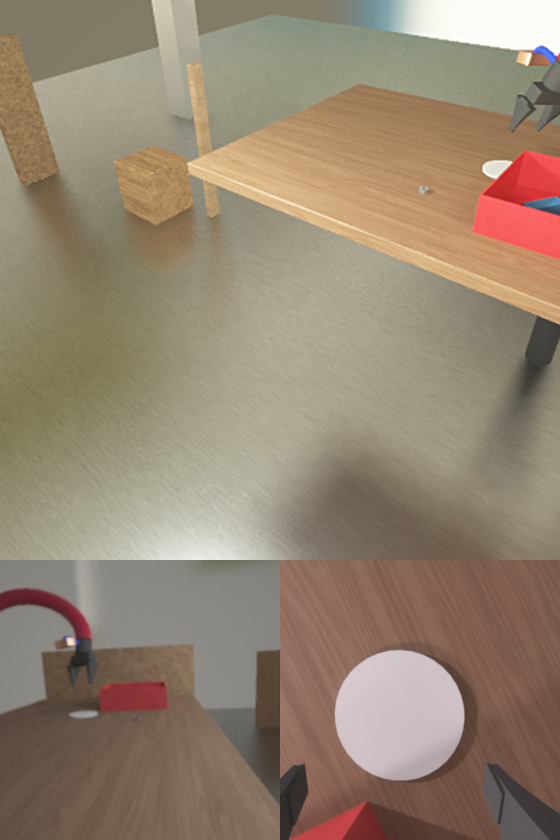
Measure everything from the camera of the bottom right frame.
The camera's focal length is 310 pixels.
Camera distance of the coaster at [399, 715] in cm? Just the number. -> 20.7
Could you estimate how far point [548, 796] is from the camera in cm? Just the number. -> 20.6
What's the z-distance of point [466, 659] from the camera in cm? Just the number. -> 20.6
Where along the depth axis is point [547, 596], counting from the camera in cm? Just the number. -> 20.1
How far away does point [323, 639] sit from the point where this was shot in cm? Just the number. -> 21.2
